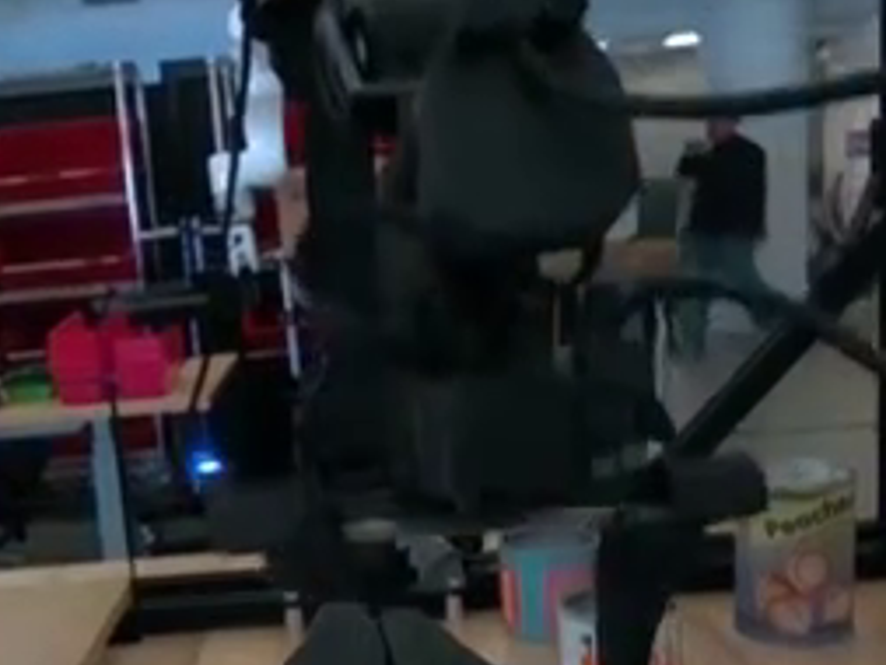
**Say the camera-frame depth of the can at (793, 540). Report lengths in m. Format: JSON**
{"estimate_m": 0.650}

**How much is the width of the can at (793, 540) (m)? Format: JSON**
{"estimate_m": 0.064}

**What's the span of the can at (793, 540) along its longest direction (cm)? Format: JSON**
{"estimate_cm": 10.8}

